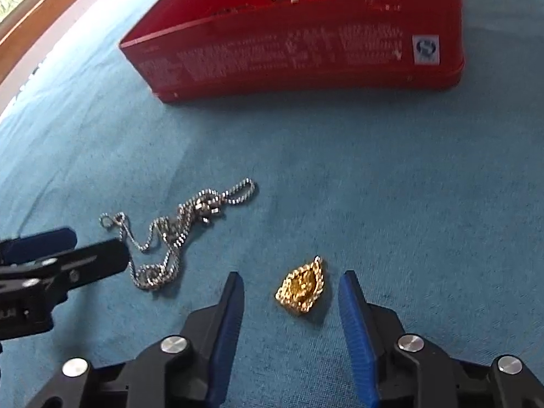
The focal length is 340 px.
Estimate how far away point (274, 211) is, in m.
0.180
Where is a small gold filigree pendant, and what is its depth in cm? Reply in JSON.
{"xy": [302, 291], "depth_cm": 14.9}
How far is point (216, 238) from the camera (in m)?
0.184
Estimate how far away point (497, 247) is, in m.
0.130
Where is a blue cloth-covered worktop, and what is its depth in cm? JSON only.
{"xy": [538, 205], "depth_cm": 13.1}
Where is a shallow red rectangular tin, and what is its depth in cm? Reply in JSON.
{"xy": [308, 56], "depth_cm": 19.3}
